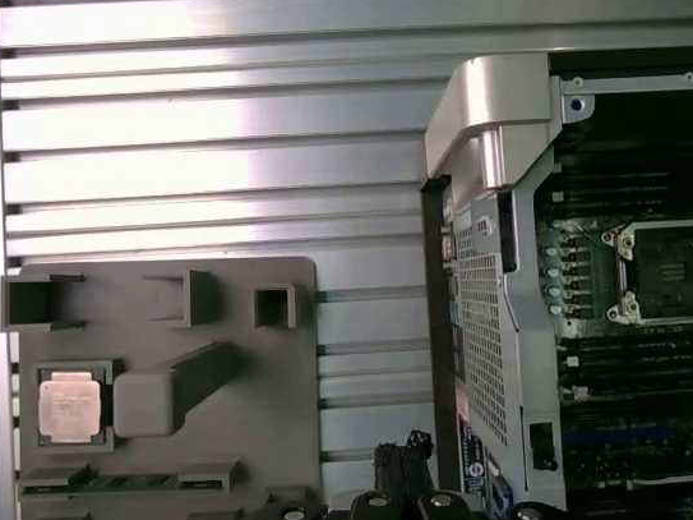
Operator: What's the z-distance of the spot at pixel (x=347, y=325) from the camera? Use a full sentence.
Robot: By my estimate, the spot at pixel (x=347, y=325) is 381 mm from the camera.
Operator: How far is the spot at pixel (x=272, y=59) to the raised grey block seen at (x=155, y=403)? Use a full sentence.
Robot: Measured point to point, the spot at pixel (x=272, y=59) and the raised grey block seen at (x=155, y=403) are 269 mm apart.
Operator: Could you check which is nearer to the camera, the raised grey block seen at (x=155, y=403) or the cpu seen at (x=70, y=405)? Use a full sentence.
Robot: Comparing the raised grey block seen at (x=155, y=403) with the cpu seen at (x=70, y=405), the nearer to the camera is the raised grey block.
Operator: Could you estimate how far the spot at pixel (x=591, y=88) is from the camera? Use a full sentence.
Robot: The spot at pixel (x=591, y=88) is at a depth of 214 mm.
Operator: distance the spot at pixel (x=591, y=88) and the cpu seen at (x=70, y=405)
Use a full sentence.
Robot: From the spot at pixel (x=591, y=88) to the cpu seen at (x=70, y=405) it is 379 mm.
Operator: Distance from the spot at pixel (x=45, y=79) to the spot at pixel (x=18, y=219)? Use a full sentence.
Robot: The distance of the spot at pixel (x=18, y=219) from the spot at pixel (x=45, y=79) is about 108 mm.
